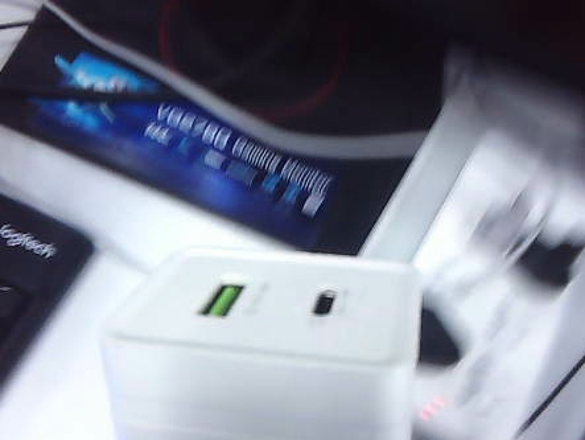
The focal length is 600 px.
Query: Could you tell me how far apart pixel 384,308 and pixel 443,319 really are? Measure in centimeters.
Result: 23.3 cm
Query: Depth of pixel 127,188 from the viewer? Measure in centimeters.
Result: 35.8 cm
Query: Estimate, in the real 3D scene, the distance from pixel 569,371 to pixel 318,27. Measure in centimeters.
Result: 27.4 cm
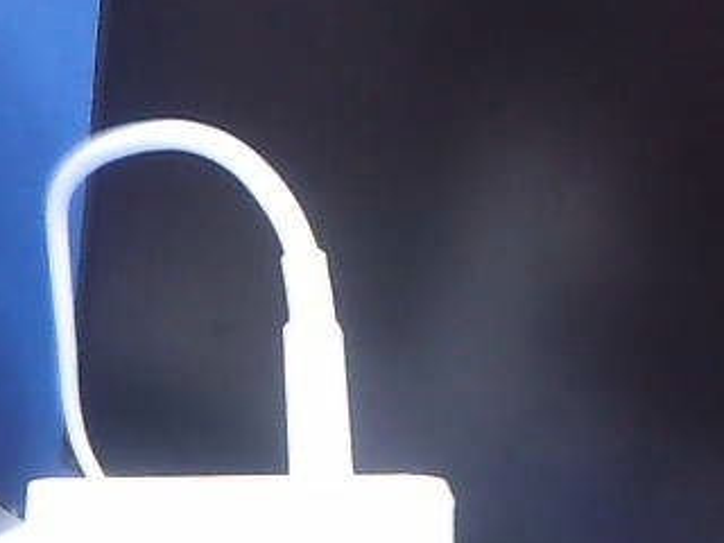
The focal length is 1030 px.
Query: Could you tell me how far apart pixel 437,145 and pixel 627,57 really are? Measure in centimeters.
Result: 7.2 cm
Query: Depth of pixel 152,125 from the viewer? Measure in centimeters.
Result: 42.0 cm
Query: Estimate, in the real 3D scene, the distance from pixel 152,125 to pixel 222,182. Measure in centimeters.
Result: 3.6 cm
